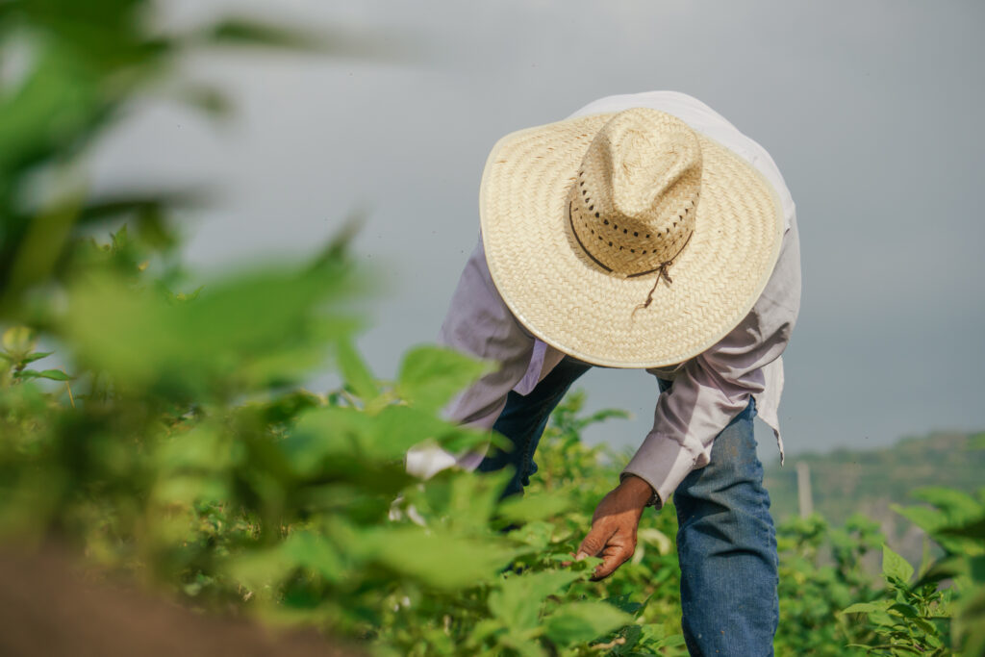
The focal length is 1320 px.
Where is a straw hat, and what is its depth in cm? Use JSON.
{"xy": [626, 236], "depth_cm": 171.7}
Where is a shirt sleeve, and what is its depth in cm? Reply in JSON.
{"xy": [719, 383], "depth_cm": 195.0}
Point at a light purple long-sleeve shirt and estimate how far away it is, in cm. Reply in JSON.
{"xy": [692, 378], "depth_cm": 193.3}
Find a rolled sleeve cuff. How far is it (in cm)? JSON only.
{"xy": [661, 465], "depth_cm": 189.1}
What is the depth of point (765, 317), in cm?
186.7
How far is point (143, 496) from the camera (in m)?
0.939
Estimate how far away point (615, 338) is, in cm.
174.6
